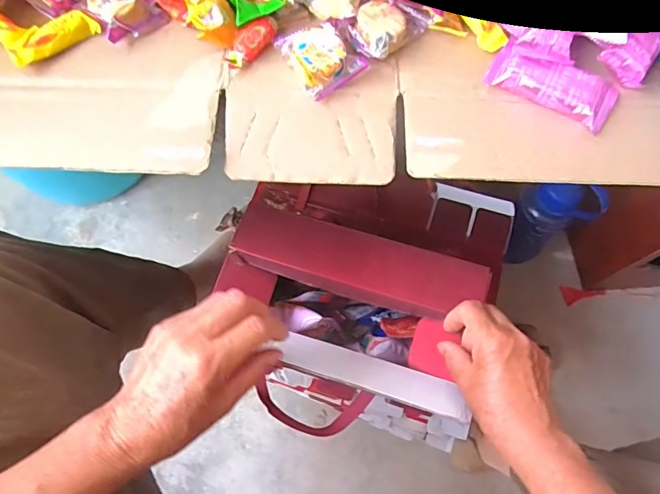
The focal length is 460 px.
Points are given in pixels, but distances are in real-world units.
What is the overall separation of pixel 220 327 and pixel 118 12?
0.26m

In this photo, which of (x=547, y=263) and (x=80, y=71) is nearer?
(x=80, y=71)

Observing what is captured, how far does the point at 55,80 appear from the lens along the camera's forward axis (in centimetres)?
37.0

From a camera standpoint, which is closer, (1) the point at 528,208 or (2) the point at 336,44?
(2) the point at 336,44

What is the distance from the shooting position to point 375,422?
24.61 inches

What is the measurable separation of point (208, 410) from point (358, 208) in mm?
431

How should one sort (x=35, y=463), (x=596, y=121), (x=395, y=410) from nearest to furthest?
1. (x=35, y=463)
2. (x=596, y=121)
3. (x=395, y=410)

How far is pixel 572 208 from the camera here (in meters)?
0.64

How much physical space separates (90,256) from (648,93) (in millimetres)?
567

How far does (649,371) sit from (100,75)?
0.87 meters

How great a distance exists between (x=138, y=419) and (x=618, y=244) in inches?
26.93

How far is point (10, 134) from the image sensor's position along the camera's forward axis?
13.95 inches

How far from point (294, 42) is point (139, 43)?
131mm

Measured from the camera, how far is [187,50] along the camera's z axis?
1.247 feet

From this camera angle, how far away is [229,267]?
0.47m

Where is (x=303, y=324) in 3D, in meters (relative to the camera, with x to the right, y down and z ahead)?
(-0.029, 0.085, 0.507)

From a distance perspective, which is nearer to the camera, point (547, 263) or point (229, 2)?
point (229, 2)

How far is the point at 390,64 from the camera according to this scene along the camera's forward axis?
14.78 inches

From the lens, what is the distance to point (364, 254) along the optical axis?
18.37 inches

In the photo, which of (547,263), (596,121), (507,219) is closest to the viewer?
(596,121)

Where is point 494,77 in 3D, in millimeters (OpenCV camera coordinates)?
(129, -133, 361)

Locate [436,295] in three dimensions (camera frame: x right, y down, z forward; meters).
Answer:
(0.104, 0.048, 0.449)

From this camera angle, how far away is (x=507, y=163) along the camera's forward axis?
34.8 cm
